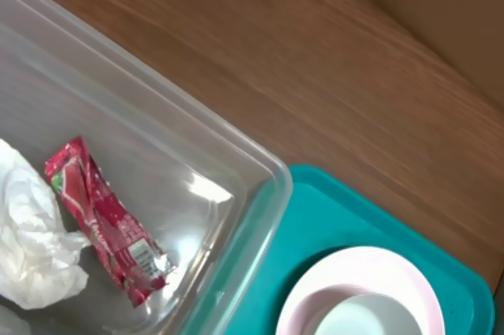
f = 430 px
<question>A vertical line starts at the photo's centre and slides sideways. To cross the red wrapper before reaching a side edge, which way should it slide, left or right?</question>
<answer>left</answer>
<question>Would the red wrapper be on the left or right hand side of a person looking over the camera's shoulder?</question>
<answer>left</answer>
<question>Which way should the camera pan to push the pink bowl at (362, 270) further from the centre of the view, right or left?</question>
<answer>left</answer>
